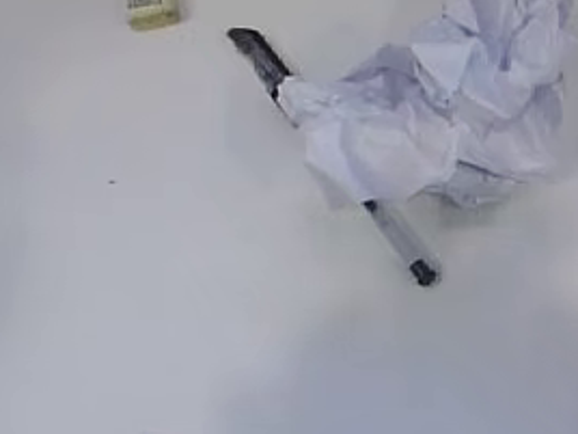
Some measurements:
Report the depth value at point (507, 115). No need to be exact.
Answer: Around 36 centimetres.
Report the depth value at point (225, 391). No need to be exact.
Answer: Around 43 centimetres.
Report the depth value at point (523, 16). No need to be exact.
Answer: Around 38 centimetres.
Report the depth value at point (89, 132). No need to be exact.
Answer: Around 49 centimetres.
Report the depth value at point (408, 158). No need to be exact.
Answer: Around 40 centimetres.
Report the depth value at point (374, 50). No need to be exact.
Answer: Around 47 centimetres.
